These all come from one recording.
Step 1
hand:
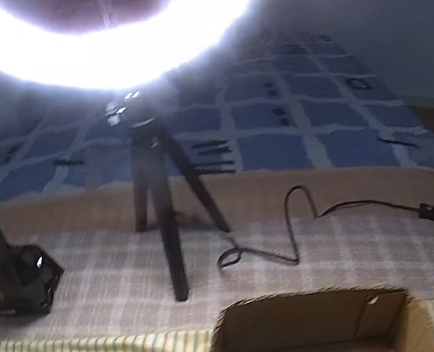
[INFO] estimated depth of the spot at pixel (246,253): 0.422m.
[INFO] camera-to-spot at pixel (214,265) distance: 0.411m.
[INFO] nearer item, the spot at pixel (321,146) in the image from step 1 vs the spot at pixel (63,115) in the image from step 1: The spot at pixel (321,146) in the image from step 1.
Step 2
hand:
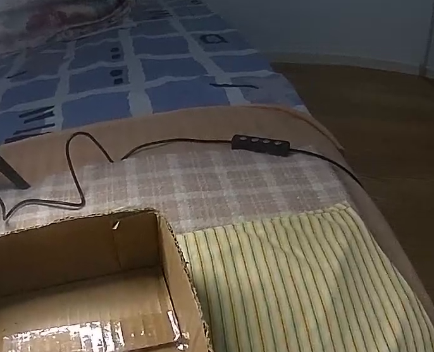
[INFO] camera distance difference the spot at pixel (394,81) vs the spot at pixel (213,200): 1.312m.
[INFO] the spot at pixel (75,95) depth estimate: 0.675m.
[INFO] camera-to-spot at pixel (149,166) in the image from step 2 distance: 0.443m.
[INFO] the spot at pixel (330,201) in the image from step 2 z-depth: 0.396m.
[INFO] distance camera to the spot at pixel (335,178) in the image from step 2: 0.428m.
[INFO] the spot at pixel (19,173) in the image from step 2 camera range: 0.446m.
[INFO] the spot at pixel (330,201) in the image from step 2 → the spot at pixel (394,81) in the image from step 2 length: 1.591m.
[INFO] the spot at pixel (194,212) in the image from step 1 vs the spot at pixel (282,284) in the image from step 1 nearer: The spot at pixel (282,284) in the image from step 1.
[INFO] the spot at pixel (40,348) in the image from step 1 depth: 0.322m.
